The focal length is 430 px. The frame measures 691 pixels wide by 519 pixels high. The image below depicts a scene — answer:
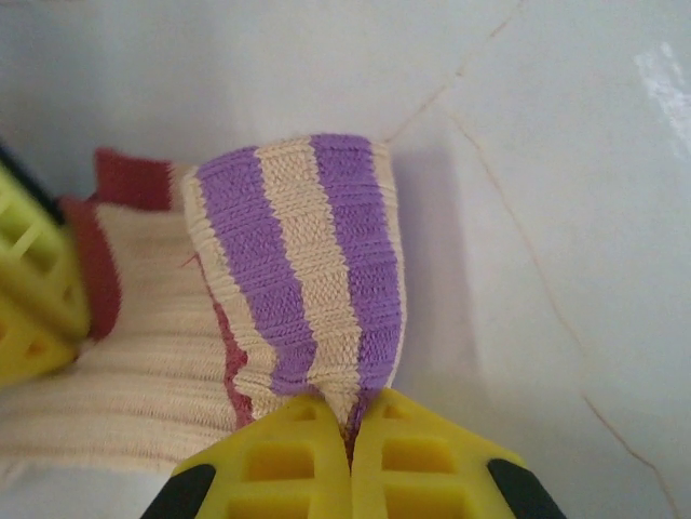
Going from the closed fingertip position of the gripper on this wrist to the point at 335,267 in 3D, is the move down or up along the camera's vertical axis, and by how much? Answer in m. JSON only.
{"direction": "up", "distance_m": 0.033}

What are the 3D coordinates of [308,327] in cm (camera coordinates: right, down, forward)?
(-0.8, 1.4, 8.5)

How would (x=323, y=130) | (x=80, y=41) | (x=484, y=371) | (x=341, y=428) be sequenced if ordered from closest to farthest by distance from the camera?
(x=341, y=428) < (x=484, y=371) < (x=323, y=130) < (x=80, y=41)

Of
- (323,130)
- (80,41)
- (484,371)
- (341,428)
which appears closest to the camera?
(341,428)

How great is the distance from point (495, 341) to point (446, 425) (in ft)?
0.092

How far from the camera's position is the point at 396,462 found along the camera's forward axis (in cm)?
7.2

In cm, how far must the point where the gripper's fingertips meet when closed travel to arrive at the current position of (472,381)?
2.8

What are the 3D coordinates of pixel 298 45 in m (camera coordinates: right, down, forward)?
(-0.014, -0.063, 0.124)

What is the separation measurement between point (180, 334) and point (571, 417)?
96mm

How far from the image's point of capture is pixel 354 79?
0.116 meters

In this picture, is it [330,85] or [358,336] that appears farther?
[330,85]

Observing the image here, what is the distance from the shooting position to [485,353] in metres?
0.096

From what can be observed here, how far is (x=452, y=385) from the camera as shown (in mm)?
98

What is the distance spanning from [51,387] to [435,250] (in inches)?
4.67

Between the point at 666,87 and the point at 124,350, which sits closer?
the point at 666,87

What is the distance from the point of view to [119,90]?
0.152 m

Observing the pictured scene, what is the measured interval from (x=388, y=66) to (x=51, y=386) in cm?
13.4

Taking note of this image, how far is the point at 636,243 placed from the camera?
0.087 meters

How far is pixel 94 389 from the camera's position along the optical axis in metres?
0.120

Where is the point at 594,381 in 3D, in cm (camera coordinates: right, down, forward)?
(5.1, 2.5, 8.7)

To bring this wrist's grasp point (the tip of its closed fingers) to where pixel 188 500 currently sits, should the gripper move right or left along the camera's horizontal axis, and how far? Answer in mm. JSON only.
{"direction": "left", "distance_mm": 22}

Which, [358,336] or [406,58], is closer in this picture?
[358,336]

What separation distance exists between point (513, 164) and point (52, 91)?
0.176 m

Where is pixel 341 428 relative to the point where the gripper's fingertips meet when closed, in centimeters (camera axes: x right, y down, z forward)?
(-0.2, -0.5, -1.9)

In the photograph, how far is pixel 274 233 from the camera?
0.276ft

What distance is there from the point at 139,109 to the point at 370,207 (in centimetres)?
10.7

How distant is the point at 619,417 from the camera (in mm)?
85
